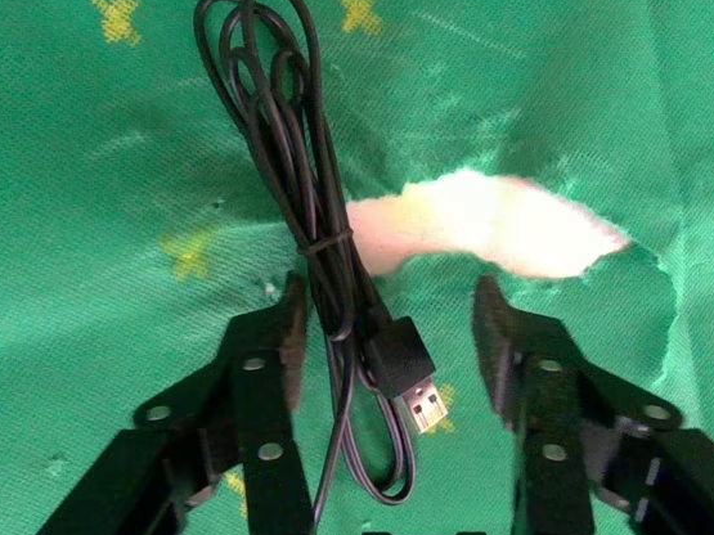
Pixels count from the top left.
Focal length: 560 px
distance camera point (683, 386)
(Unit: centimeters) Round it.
About 19 centimeters.

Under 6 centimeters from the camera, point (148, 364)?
No

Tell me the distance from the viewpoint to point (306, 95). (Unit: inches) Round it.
Around 6 inches.

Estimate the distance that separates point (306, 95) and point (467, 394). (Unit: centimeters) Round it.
I get 10 centimeters.

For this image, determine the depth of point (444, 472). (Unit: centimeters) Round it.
Looks like 18 centimeters.

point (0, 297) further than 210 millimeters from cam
No

